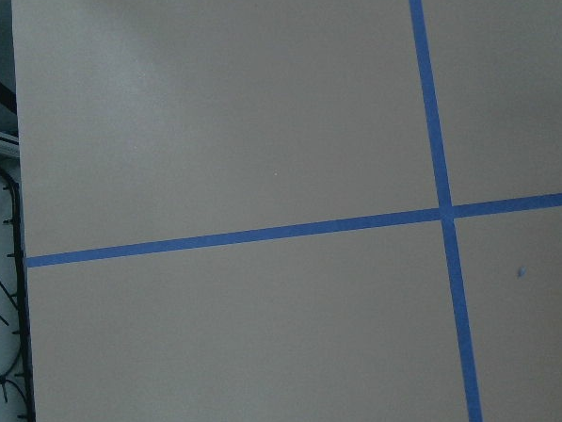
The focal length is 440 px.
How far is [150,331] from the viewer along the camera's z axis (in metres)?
0.402

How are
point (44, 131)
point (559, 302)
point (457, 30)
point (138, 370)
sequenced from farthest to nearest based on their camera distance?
1. point (44, 131)
2. point (138, 370)
3. point (457, 30)
4. point (559, 302)

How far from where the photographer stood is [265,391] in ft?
1.235

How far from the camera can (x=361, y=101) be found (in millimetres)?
380

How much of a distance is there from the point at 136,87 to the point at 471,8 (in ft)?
1.010

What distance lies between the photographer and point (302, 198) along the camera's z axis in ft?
1.258

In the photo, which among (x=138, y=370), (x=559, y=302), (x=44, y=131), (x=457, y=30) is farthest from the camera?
(x=44, y=131)

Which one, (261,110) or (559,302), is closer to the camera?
(559,302)

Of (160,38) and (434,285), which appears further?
(160,38)

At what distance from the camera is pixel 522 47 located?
1.174 feet

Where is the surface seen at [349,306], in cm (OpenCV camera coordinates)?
(5.8, 8.0, 36.8)

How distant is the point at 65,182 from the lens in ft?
1.416

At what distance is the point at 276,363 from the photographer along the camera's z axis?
37.7cm

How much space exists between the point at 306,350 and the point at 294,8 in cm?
30.3

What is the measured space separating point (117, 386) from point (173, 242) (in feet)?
0.475

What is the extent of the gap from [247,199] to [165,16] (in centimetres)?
19.8

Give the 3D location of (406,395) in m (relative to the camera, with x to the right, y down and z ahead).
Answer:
(0.101, 0.149, 0.354)

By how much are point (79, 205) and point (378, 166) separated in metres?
0.287

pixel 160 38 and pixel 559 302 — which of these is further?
pixel 160 38

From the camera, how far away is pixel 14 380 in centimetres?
102.9

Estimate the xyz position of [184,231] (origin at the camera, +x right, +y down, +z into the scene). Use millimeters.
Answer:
(-90, 19, 403)

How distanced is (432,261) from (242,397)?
0.657ft

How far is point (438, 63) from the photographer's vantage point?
370 millimetres
